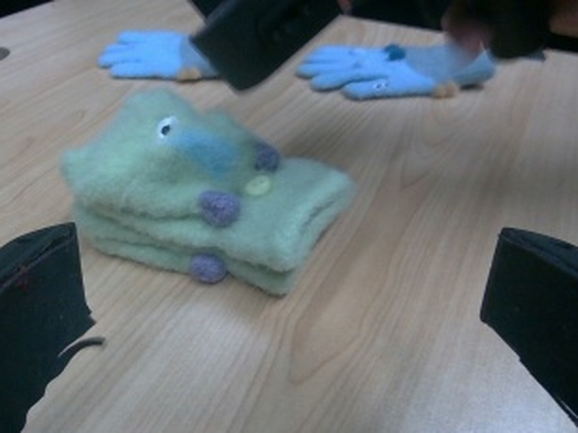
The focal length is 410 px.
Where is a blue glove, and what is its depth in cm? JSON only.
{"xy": [392, 70], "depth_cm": 30.0}
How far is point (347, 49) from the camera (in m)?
0.333
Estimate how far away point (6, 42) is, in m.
0.400
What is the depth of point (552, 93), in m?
0.291
